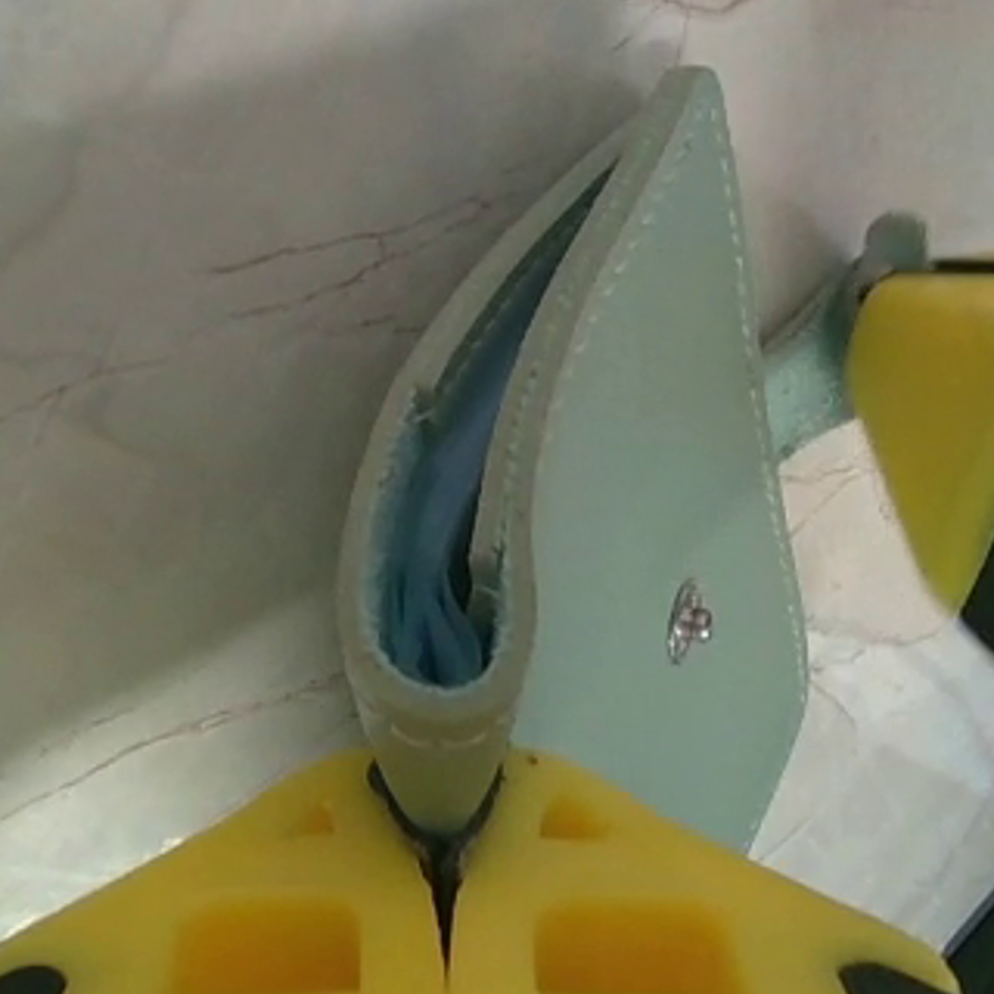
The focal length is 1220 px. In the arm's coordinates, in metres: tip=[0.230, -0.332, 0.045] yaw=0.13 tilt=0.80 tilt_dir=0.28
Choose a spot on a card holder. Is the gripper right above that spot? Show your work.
Card holder: at (688, 498)
Where the gripper would land: (227, 687)
Offset right in the image ≈ 0.046 m
Offset up in the image ≈ 0.010 m
Image right, in the arm's axes = (cos(yaw), sin(yaw)) = (cos(0.13), sin(0.13)) = (0.992, 0.130)
Image up, in the arm's axes = (-sin(yaw), cos(yaw)) = (-0.130, 0.992)
Move = offset right × image right + offset up × image up = 0.046 × (0.992, 0.130) + 0.010 × (-0.130, 0.992) = (0.044, 0.016) m
Target = tip + move = (0.230, -0.332) + (0.044, 0.016) = (0.274, -0.316) m
Distance to move = √(0.044² + 0.016²) = 0.047 m
Lined up (within 0.02 m)? 0.047 ≥ 0.02, so no
